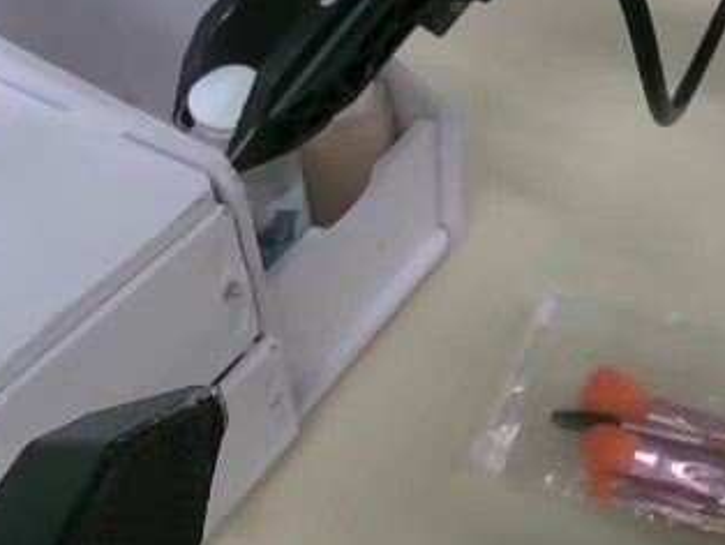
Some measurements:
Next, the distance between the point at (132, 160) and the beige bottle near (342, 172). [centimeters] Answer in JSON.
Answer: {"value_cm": 9.6}
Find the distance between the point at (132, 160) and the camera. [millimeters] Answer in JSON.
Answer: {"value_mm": 250}
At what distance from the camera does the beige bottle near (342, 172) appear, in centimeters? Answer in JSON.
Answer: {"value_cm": 32.9}
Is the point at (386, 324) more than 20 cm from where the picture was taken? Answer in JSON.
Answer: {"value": true}
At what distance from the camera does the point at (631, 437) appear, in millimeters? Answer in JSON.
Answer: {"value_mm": 302}
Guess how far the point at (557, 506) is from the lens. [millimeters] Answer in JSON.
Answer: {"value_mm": 297}
